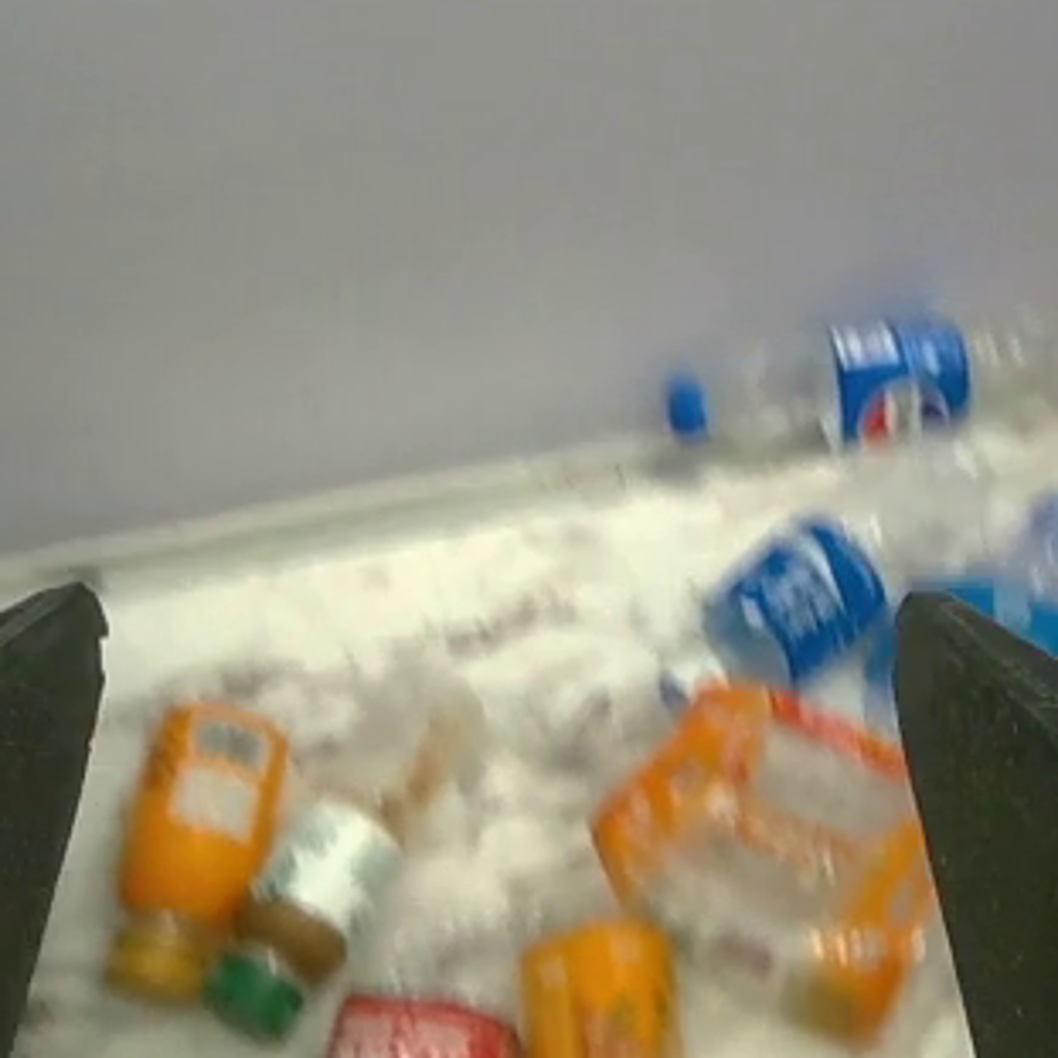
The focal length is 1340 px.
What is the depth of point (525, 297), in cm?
69.8
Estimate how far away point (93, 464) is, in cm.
70.3
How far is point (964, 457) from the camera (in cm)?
76.4
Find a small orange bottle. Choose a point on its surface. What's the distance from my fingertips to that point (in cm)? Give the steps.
Where the fingertips would meet: pixel (494, 624), depth ≈ 14.9 cm
Small orange bottle: pixel (216, 770), depth ≈ 56.6 cm
Forward = object depth − fingertip depth = 56.6 − 14.9 = 41.7 cm
Right of the fingertips ≈ -13.8 cm
Down from the fingertips ≈ 11.5 cm
Distance = √(forward² + right² + down²) = √(41.7² + (-13.8)² + 11.5²) = 45.4 cm
